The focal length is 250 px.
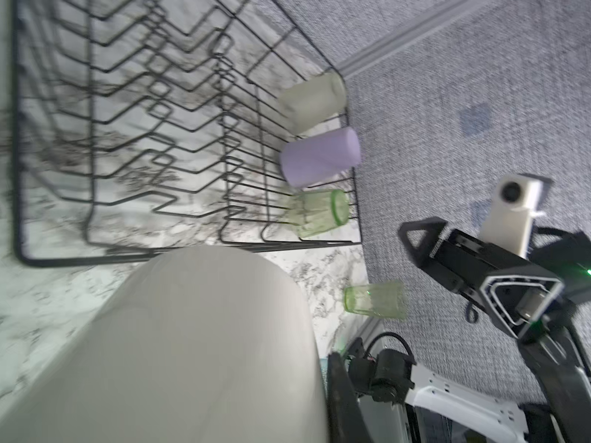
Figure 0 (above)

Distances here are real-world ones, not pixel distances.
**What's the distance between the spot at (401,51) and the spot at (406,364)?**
78.5cm

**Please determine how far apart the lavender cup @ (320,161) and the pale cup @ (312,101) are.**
10.7cm

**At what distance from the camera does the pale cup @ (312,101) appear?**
44.8cm

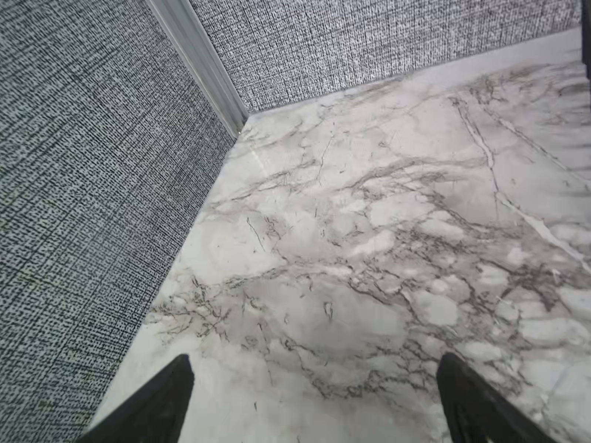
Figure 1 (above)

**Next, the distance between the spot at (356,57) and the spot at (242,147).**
23.9cm

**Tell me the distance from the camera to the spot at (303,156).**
34.4cm

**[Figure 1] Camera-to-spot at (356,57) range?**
41.5cm

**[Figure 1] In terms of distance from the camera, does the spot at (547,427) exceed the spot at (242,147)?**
No

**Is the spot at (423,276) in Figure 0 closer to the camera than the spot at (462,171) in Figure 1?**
No

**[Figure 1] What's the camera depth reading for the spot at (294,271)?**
23.9cm

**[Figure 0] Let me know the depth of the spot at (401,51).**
71.9cm

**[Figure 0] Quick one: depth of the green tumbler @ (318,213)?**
42.6cm

